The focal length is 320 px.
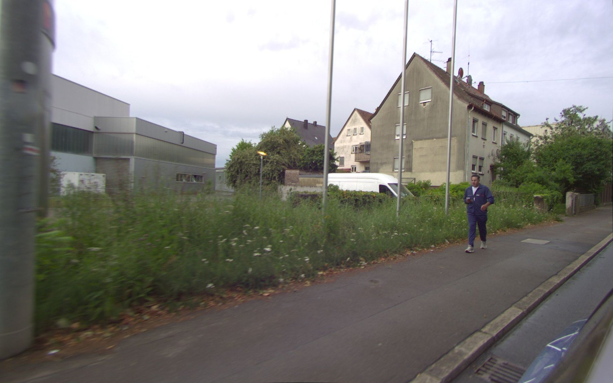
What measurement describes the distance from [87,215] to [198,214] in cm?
158

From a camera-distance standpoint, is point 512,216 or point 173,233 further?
point 512,216

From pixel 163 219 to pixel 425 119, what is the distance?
1062 inches

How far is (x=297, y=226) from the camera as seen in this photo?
628cm

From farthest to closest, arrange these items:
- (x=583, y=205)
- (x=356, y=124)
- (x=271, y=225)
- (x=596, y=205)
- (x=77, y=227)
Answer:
(x=356, y=124) > (x=596, y=205) > (x=583, y=205) > (x=271, y=225) > (x=77, y=227)

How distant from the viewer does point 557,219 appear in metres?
14.6

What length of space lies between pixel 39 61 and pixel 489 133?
99.0 ft

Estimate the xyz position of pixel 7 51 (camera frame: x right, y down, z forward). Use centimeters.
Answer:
(-224, -100, 241)

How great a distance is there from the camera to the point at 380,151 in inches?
1177

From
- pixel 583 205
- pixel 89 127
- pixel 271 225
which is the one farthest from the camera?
pixel 89 127

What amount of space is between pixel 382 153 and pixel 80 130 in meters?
34.1

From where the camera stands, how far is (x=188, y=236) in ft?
17.1

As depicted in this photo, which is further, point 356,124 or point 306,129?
point 306,129

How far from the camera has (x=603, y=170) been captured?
64.8 ft

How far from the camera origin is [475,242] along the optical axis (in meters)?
7.42

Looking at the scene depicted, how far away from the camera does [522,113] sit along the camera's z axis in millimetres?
33884

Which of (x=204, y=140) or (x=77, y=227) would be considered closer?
(x=77, y=227)

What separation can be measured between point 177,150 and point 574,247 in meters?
48.0

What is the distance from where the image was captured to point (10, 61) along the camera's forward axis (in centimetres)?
244

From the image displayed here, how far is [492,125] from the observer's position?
88.9ft

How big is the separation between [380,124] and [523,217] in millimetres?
18424

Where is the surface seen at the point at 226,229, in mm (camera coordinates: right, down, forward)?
(-1377, 730, 5768)

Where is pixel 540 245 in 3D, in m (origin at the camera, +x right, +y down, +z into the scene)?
(5.93, 1.38, 7.91)
